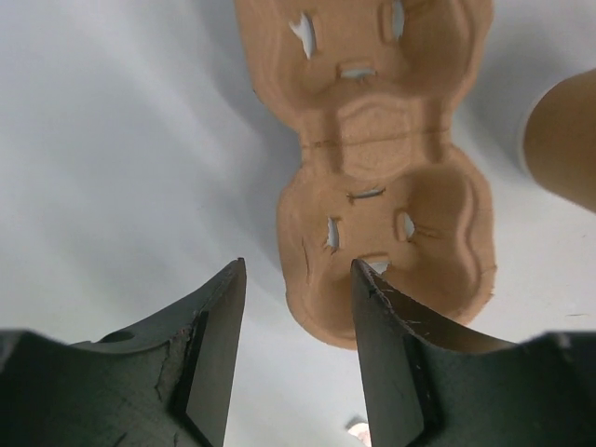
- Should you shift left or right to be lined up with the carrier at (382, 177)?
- Looks like right.
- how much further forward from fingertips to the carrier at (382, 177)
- About 40 millimeters.
